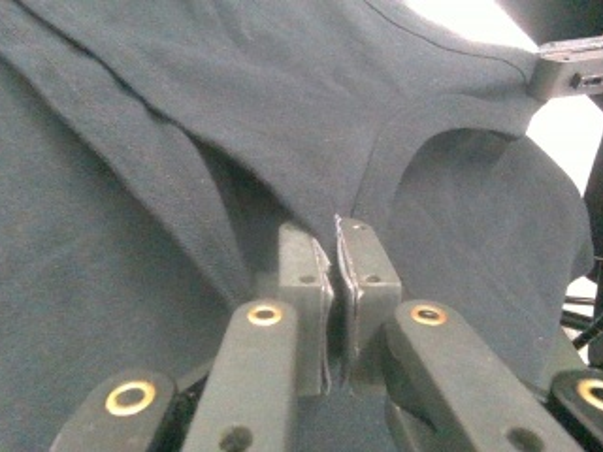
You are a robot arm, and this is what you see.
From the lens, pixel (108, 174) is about 12.7 cm away.
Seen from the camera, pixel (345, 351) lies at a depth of 8.5 cm.
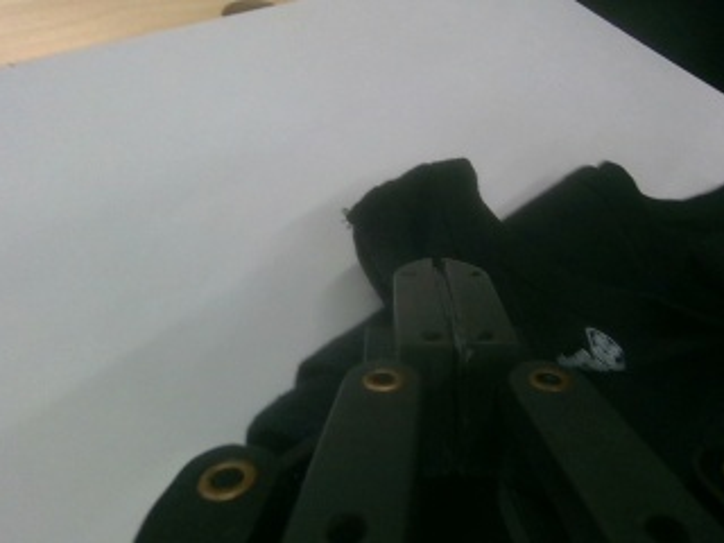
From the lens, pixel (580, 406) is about 6.5 cm away.
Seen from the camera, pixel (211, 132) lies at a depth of 23.5 cm.
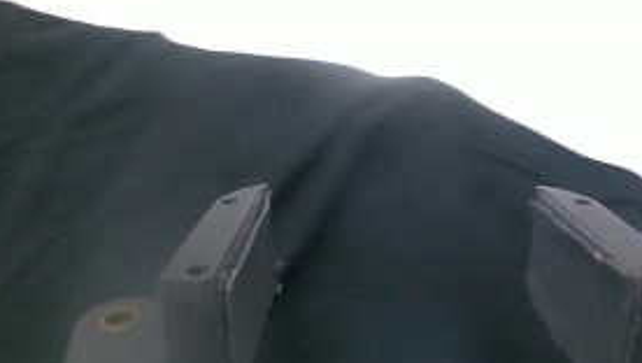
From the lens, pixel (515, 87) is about 19.9 cm away.
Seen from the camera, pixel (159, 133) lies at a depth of 21.3 cm.
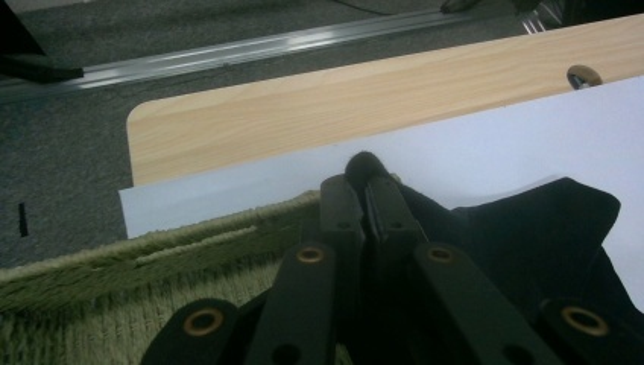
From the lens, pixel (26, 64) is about 93.1 cm away.
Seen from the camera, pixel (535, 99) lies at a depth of 40.4 cm.
